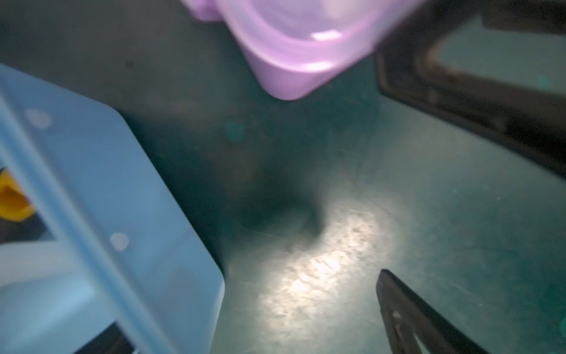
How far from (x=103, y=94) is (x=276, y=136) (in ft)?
0.334

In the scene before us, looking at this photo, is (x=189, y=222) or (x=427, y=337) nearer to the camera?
(x=427, y=337)

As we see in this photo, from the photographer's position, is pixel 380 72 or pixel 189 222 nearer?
pixel 380 72

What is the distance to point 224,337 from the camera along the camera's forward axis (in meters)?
0.129

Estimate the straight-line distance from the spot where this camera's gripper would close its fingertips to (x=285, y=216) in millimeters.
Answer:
38

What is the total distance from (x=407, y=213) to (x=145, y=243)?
14.6cm

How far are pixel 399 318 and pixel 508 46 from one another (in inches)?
6.67

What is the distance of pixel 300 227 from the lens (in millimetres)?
125

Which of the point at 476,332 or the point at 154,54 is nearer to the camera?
the point at 154,54

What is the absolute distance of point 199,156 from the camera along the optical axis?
0.118m

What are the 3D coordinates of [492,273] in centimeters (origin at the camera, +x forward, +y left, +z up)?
(13.8, -14.8, -6.5)

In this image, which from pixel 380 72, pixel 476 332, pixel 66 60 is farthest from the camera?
pixel 476 332

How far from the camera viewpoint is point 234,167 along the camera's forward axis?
12.0 centimetres

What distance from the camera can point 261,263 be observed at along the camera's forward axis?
4.96 inches

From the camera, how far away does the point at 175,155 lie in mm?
118

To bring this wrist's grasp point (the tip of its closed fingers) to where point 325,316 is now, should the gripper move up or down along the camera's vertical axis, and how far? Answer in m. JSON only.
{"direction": "down", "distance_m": 0.039}

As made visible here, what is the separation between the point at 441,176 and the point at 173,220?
0.167 metres

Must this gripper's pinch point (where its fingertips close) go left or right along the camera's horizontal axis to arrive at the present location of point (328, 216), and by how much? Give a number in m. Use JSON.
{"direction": "right", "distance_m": 0.030}

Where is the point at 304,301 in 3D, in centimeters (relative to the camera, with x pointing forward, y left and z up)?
(13.0, -1.5, -7.9)

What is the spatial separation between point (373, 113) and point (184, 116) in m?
0.114

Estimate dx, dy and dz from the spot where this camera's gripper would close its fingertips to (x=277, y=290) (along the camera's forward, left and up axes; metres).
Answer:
(0.033, 0.002, -0.020)

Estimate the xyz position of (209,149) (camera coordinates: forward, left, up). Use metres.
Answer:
(0.118, 0.042, 0.013)

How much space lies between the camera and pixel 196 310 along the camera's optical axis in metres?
0.088

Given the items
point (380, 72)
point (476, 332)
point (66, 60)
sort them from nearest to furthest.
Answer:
point (380, 72) → point (66, 60) → point (476, 332)

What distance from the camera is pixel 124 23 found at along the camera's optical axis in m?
0.111

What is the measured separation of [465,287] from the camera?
0.451ft

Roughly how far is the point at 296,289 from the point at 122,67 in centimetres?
16.3
